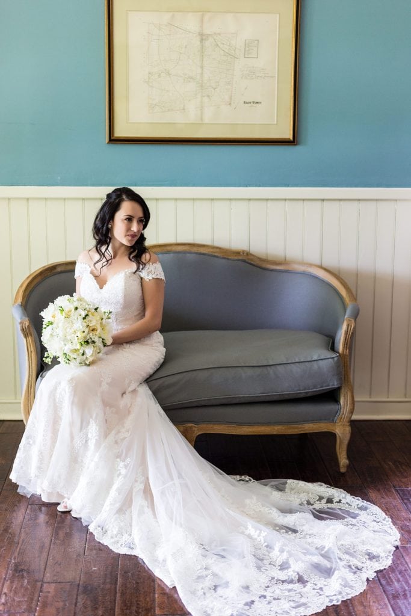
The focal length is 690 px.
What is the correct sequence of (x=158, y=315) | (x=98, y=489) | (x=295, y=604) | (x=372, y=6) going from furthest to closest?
1. (x=372, y=6)
2. (x=158, y=315)
3. (x=98, y=489)
4. (x=295, y=604)

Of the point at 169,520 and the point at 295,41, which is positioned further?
the point at 295,41

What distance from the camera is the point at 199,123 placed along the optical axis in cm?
368

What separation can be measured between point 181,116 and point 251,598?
248 cm

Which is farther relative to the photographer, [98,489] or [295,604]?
[98,489]

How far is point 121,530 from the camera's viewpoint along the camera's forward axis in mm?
2492

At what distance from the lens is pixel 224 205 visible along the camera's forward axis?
3760 millimetres

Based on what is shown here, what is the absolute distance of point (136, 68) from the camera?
3.61 metres

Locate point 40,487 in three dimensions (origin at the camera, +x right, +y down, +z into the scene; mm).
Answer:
(-641, 698, 2672)

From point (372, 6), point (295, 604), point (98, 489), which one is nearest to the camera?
point (295, 604)

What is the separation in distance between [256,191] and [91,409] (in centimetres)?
166

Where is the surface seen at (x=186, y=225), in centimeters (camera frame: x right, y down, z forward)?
(-11, -45, 377)

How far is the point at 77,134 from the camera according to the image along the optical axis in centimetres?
367

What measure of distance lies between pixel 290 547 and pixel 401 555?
41 cm

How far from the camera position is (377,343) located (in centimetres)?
391

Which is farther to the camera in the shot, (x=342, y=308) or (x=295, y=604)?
(x=342, y=308)

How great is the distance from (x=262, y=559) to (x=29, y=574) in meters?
0.78

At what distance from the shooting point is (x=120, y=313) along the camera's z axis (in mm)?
3061

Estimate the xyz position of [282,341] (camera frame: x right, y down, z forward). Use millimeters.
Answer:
(366, 159, 3270)

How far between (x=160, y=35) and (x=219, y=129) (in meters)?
0.56

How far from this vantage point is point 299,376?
119 inches

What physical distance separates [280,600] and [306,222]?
7.19 ft

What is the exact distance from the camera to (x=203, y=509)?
98.4 inches
